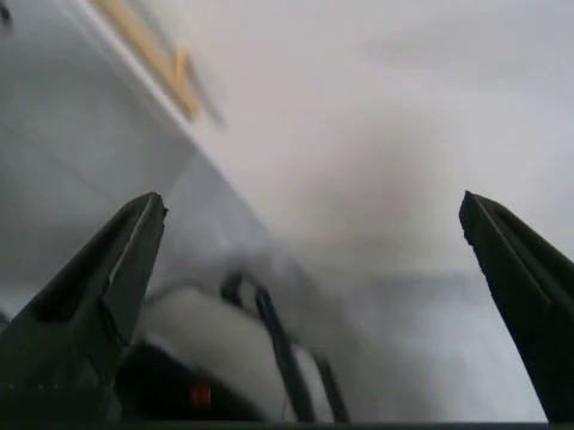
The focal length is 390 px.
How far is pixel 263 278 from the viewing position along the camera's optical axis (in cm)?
78.8

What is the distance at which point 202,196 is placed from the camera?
920 millimetres

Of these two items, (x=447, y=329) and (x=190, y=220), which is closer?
(x=447, y=329)

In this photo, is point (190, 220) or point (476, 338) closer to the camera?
point (476, 338)

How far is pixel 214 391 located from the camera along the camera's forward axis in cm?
72.4

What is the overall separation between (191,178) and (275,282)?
35.0 cm

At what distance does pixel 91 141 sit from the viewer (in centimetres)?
78.4

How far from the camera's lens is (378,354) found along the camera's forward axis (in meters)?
0.664

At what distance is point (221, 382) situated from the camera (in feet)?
2.384

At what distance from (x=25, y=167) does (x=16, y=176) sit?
2.2cm

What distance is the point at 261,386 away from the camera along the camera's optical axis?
705 mm

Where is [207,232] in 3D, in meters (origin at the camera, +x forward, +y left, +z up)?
(0.876, 0.178, -0.039)

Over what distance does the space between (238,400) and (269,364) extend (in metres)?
0.084

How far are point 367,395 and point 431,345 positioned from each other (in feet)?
0.438

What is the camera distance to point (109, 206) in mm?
866

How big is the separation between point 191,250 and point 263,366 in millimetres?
302

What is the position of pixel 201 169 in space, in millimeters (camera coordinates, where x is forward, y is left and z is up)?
(956, 209, 113)

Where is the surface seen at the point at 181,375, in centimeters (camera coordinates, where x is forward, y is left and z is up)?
(74.3, 20.1, -30.7)

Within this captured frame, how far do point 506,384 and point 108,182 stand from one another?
83.4cm

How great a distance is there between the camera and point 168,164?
94.8 cm
